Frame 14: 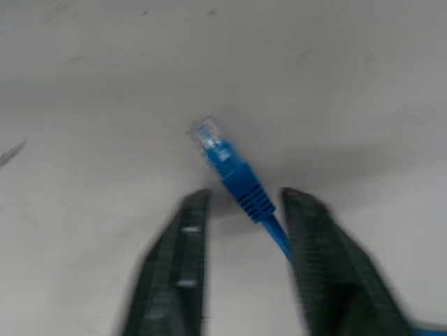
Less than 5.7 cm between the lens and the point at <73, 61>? nope
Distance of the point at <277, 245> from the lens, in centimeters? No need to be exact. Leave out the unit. 9
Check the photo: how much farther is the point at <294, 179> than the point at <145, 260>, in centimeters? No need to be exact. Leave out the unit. 4
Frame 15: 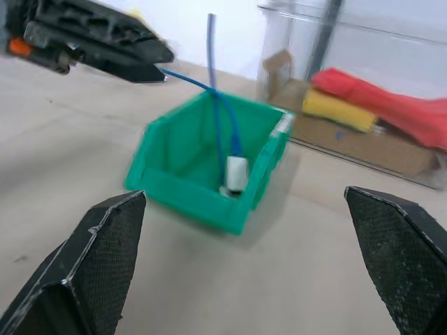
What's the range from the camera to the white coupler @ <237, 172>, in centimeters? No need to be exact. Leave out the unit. 27
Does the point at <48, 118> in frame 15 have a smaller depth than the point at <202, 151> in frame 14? nope
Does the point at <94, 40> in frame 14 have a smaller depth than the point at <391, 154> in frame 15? yep
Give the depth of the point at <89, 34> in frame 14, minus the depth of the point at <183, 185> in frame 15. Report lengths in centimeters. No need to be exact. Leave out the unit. -16
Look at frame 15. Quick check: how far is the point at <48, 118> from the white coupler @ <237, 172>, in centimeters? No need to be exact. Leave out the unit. 30
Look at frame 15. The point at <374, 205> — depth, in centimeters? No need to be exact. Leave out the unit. 8
